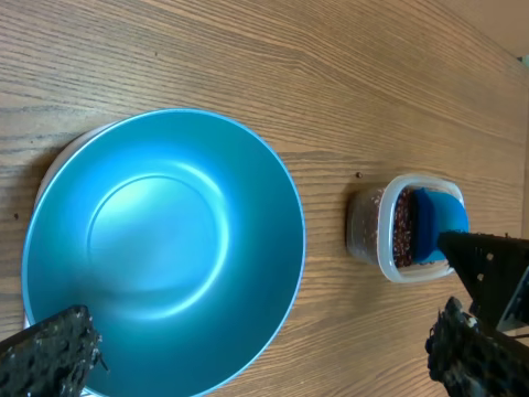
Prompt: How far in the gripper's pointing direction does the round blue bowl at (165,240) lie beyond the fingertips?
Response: 15.2 cm

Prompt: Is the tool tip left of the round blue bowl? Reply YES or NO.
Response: NO

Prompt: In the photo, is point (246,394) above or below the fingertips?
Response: below

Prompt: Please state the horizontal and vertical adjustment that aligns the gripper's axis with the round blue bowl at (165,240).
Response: 7.7 cm to the left, then 7.1 cm down

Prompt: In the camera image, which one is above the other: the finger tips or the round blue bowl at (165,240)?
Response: the round blue bowl at (165,240)

